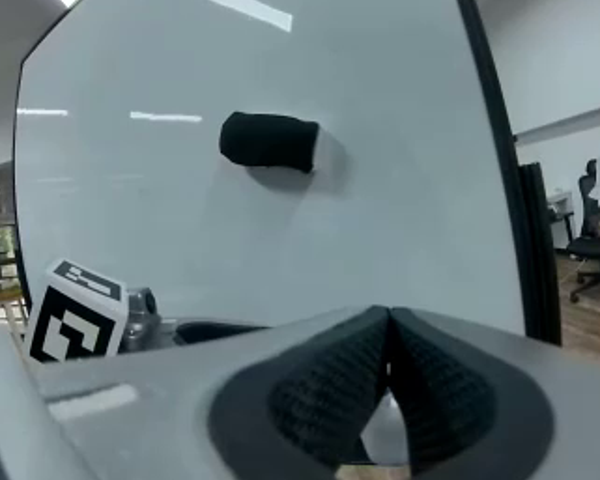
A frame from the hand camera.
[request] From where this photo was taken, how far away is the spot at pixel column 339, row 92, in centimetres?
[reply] 28.7 centimeters.
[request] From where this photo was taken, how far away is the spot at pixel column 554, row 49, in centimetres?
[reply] 149.8 centimeters.
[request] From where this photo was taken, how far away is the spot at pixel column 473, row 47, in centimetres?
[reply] 21.5 centimeters.
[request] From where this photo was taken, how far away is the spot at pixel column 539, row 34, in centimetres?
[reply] 159.0 centimeters.
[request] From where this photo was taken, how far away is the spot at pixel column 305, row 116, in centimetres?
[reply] 30.8 centimeters.
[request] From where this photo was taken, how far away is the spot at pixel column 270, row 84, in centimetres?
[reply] 32.0 centimeters.
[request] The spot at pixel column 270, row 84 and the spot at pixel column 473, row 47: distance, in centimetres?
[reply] 24.8 centimeters.
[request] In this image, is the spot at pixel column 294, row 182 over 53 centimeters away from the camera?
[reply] No.
